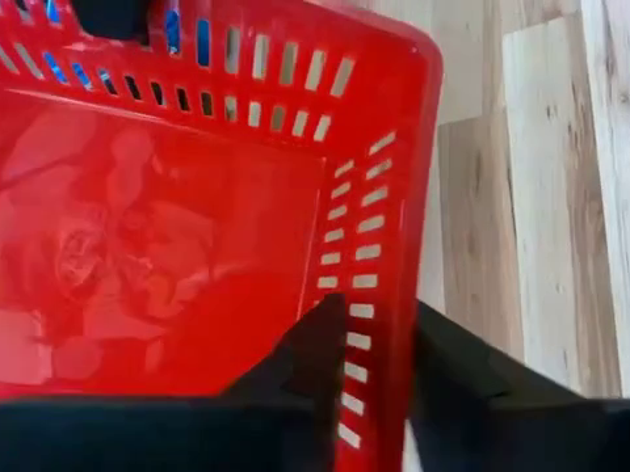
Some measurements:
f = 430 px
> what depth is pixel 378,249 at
10.8 centimetres
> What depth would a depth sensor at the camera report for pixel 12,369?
16.7 centimetres
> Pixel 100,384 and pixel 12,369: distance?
3.4 centimetres
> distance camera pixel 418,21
30.2 centimetres
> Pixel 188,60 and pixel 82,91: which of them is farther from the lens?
pixel 82,91
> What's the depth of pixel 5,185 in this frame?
17.5 centimetres
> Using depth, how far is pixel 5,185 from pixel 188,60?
9.3 centimetres
